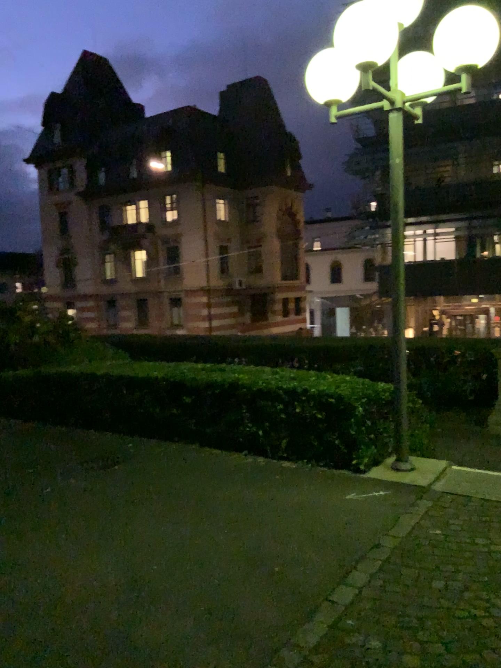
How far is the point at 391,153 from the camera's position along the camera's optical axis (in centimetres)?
491

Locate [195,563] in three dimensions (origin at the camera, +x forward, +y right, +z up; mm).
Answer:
(3365, -325, -1432)

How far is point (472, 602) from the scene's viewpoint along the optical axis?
2.87 m

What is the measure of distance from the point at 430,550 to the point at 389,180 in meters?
3.05

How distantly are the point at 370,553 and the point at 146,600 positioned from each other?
1.37 metres

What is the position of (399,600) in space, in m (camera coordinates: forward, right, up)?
(2.90, 0.78, -1.43)

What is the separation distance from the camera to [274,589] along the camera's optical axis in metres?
3.03

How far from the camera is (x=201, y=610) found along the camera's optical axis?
2.85 m

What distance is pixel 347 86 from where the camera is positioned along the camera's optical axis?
4434mm

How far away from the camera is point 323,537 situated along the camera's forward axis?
366 cm

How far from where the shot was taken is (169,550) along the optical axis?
11.7 feet

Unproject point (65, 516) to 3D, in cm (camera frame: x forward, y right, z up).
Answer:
(420, -139, -143)

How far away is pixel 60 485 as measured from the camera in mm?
4922

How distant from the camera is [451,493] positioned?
4.39 meters
